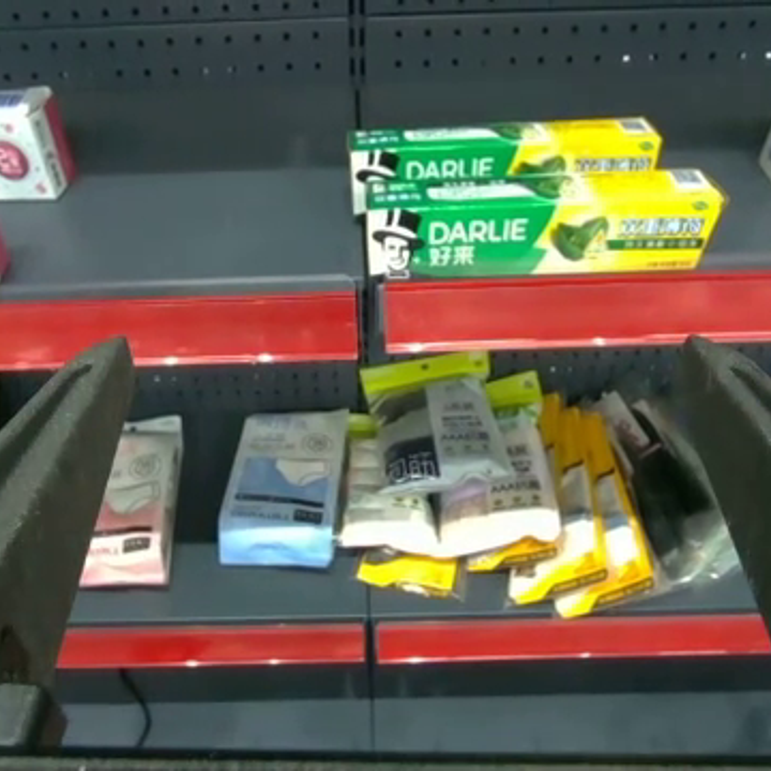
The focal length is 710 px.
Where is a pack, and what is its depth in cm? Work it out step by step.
Position in the image: (279, 510)
Opposite edges: (228, 484), (339, 492)
Apparent size = sqrt((339 - 228)**2 + (492 - 484)**2) = 111 px
True size ~ 12.1 cm
Distance = focal length * true size / apparent size = 710 * 12.1 / 111 = 77.4 cm
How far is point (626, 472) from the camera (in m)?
0.765
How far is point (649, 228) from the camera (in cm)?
38.1
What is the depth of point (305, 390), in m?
0.880
